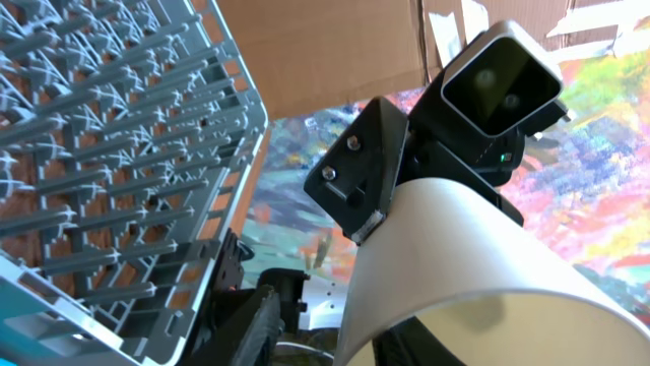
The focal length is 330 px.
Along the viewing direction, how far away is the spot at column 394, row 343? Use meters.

Estimated at 0.068 meters.

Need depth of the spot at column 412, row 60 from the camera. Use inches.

31.1 inches.

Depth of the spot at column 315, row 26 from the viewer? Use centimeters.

About 75.4 centimeters from the camera.

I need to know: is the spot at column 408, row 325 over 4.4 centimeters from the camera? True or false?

True.

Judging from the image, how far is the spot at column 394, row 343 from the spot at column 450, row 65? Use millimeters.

~159 millimeters

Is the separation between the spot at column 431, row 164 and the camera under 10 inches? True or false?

True.

